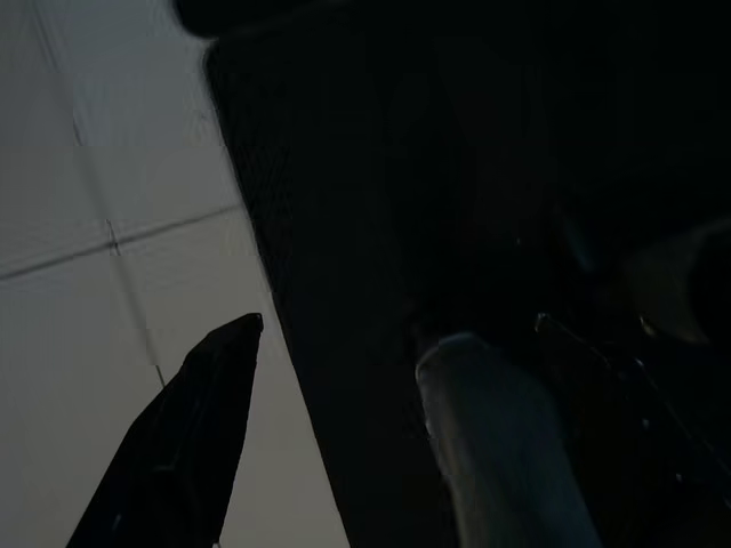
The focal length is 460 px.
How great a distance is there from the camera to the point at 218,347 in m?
0.083

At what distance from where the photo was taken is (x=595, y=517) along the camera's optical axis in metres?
0.073

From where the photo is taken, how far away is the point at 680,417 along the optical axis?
0.067 metres

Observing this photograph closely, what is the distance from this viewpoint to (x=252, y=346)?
0.103 m

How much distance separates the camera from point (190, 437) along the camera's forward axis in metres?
0.066

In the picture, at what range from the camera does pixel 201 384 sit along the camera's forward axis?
0.241ft

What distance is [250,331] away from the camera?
0.329ft

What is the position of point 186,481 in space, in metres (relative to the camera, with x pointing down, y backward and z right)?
(0.030, -0.065, -0.026)

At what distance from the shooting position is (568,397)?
0.285 ft

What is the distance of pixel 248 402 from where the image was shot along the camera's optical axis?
0.098m
